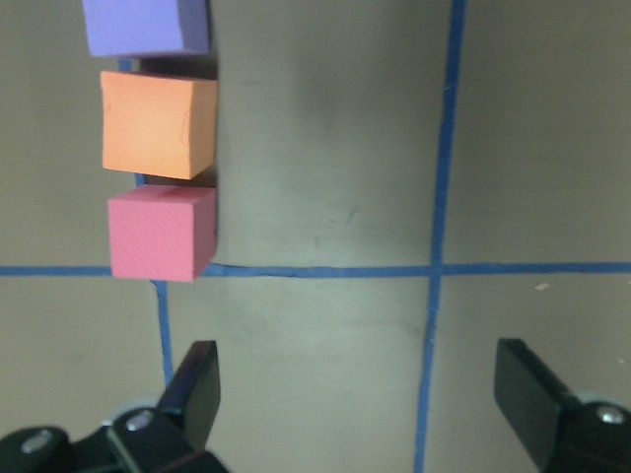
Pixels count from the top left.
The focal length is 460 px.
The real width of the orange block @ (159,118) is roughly 7.7 cm.
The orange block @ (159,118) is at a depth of 29.9 cm.
